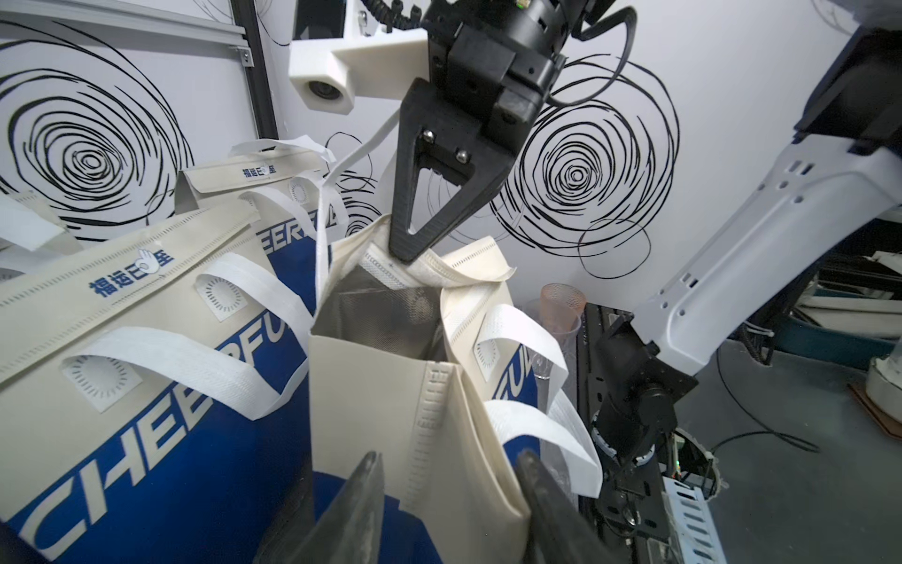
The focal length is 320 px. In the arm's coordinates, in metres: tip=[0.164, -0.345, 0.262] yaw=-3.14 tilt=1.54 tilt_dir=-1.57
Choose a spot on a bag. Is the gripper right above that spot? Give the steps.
Bag: at (142, 473)
Going straight down, the gripper lands: below the picture
Offset right in the picture ≈ -0.172 m
Offset up in the picture ≈ 0.051 m
Picture right, in the arm's axes = (cos(yaw), sin(yaw)) = (cos(-3.14), sin(-3.14)) = (-1.000, -0.002)
Picture up, in the arm's axes = (-sin(yaw), cos(yaw)) = (0.002, -1.000)
Move = offset right × picture right + offset up × picture up = -0.172 × (-1.000, -0.002) + 0.051 × (0.002, -1.000) = (0.172, -0.051) m
New position = tip + move = (0.164, -0.345) + (0.172, -0.051) = (0.336, -0.396) m
Length of the move = √(0.172² + (-0.051)²) = 0.179 m
Lined up (within 0.02 m)? 0.179 ≥ 0.02, so no
